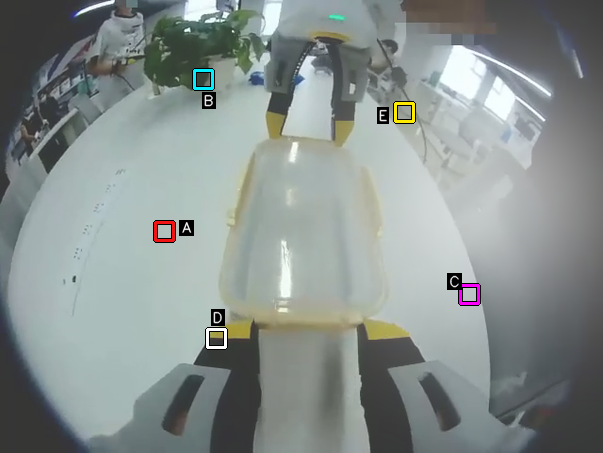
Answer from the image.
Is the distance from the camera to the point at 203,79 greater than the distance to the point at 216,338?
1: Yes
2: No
1

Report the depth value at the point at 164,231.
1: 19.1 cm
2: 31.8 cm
1

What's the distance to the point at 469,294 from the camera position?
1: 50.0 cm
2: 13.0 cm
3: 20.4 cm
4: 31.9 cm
3

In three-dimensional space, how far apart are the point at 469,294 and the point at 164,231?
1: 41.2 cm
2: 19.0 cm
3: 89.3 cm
1

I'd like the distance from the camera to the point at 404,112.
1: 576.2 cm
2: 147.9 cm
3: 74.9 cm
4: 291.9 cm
4

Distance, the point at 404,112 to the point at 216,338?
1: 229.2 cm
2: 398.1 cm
2

